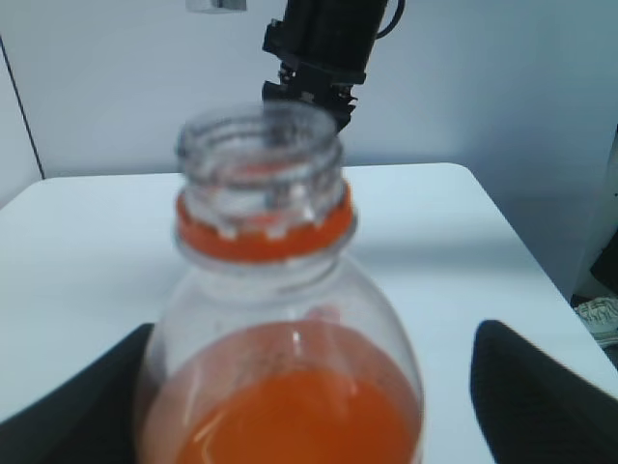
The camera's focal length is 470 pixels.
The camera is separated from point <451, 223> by 50.0 centimetres.
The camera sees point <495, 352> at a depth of 10.4 centimetres.
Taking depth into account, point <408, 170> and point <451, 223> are 14.3 centimetres apart.
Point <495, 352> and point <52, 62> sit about 62.9 centimetres from each other.
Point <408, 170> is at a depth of 62.4 centimetres.
